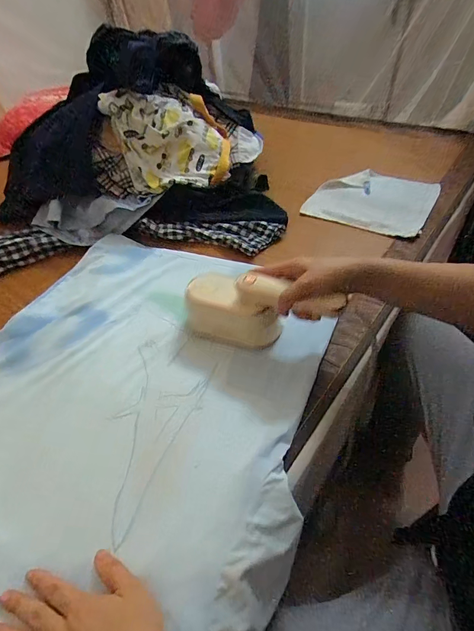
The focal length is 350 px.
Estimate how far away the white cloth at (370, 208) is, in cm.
77.8
